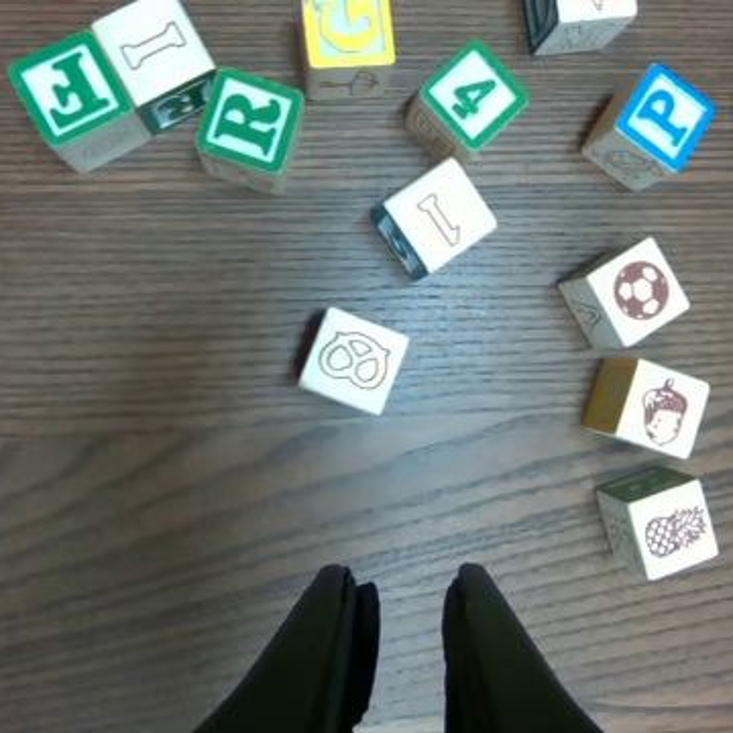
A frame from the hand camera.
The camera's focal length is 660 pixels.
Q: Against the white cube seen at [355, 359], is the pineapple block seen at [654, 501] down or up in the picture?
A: Down.
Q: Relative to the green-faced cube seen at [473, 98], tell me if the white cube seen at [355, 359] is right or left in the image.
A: Left.
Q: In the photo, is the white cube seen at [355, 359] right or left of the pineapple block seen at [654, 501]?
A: Left.
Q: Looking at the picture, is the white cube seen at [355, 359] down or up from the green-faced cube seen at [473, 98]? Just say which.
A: Down.
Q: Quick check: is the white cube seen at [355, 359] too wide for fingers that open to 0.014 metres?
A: Yes.
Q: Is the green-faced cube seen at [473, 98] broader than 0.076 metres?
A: No.
